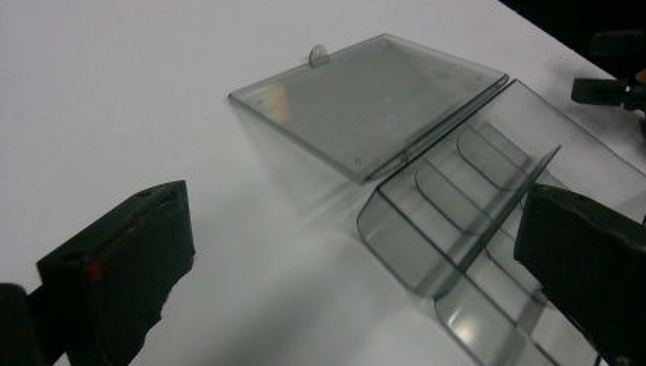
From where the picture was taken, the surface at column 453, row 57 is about 34.2cm away.
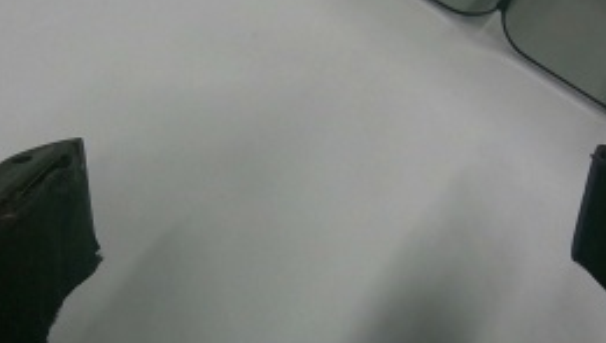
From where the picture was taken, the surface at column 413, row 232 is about 12.7cm away.
